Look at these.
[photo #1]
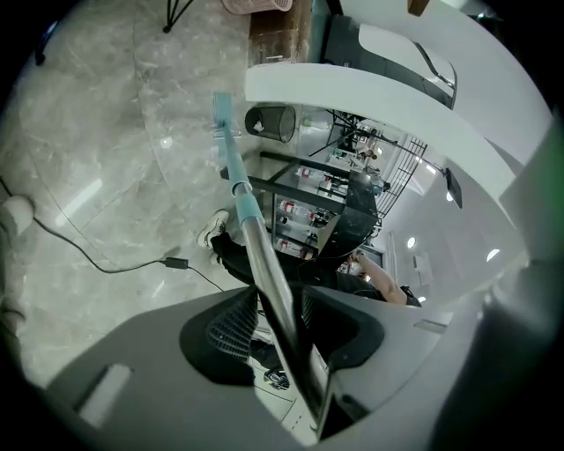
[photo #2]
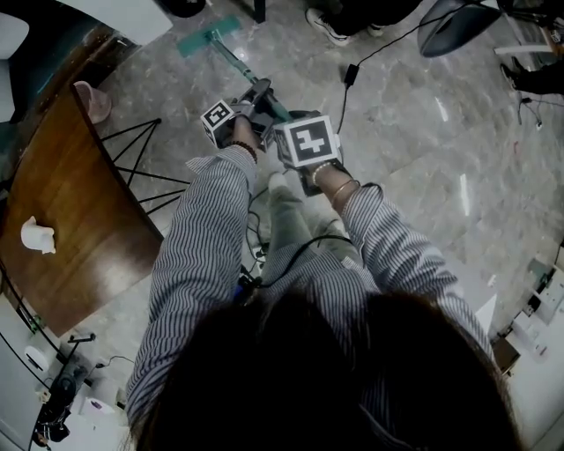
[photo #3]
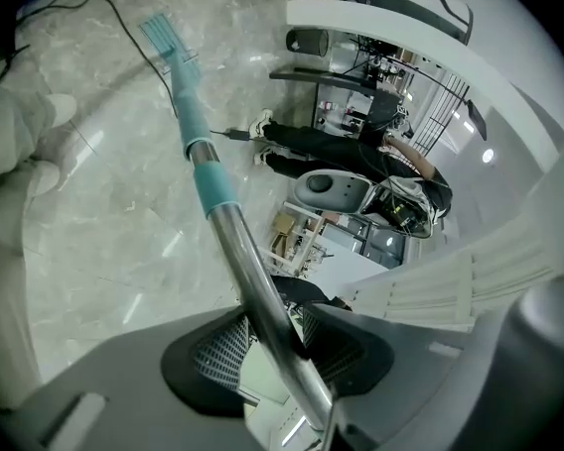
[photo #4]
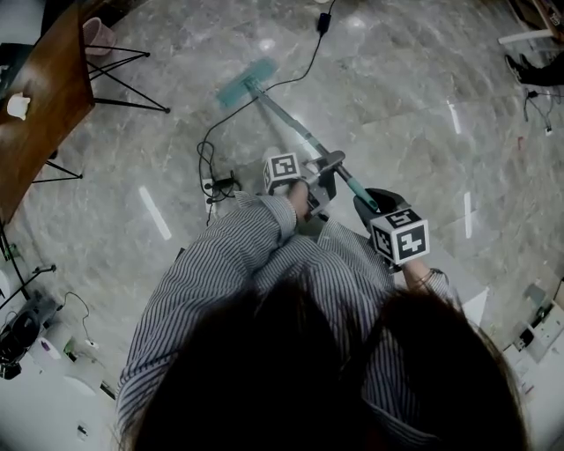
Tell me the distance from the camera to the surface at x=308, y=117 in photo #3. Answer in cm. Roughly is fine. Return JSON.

{"result_cm": 143}

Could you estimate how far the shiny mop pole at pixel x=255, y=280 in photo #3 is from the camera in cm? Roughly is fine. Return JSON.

{"result_cm": 9}

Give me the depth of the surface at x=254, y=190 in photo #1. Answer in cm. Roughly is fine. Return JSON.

{"result_cm": 118}

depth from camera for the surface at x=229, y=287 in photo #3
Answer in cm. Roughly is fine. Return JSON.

{"result_cm": 190}

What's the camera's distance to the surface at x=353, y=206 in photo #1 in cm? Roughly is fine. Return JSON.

{"result_cm": 52}

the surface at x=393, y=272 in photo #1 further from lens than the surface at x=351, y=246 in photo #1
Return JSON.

{"result": true}

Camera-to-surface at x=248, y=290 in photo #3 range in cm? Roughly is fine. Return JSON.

{"result_cm": 9}

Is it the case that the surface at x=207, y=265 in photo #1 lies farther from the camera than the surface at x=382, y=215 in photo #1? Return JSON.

{"result": false}

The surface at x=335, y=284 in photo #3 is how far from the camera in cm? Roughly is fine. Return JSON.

{"result_cm": 437}

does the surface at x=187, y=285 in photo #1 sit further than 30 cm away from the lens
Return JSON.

{"result": true}

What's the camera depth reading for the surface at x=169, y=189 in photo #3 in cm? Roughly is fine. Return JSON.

{"result_cm": 61}

